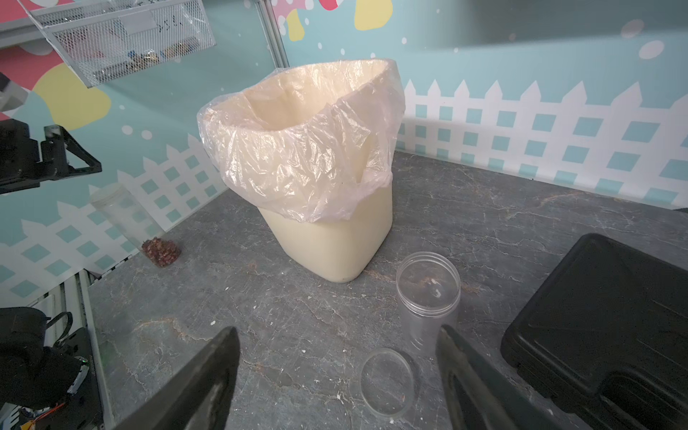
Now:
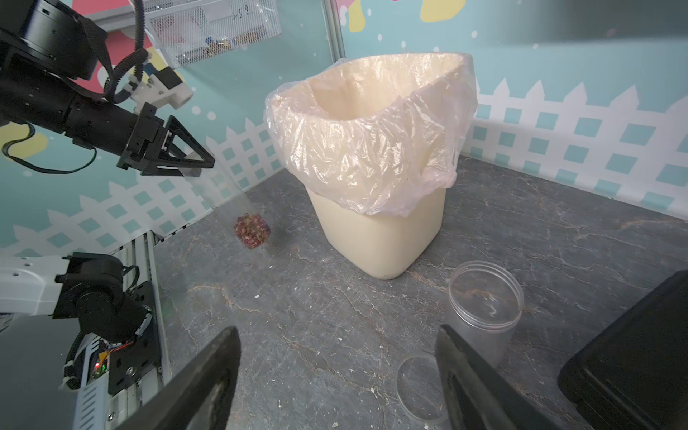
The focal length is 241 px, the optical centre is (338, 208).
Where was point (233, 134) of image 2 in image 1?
[175, 152]
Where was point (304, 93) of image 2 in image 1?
[240, 105]
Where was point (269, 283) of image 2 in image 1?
[226, 306]
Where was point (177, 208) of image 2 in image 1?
[115, 240]
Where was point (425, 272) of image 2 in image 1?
[381, 269]
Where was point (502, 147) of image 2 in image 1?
[441, 142]
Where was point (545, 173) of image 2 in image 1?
[478, 162]
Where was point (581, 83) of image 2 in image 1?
[496, 81]
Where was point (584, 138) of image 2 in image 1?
[505, 128]
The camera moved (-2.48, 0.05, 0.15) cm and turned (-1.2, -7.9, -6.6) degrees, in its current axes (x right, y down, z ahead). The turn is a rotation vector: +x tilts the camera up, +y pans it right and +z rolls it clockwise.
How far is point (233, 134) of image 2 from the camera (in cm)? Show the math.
Same point in image 1: (175, 152)
Lens distortion: small
With the camera's turn undone = (175, 152) rotated by (1.2, 7.9, 6.6) degrees = (226, 136)
Parallax in x = 226 - 233 = -7 px, too small to triangulate
Depth ≈ 70.6 cm
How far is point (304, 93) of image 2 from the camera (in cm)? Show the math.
Same point in image 1: (240, 105)
Lens distortion: small, but non-square pixels can throw off triangulation
Depth ≈ 35.5 cm
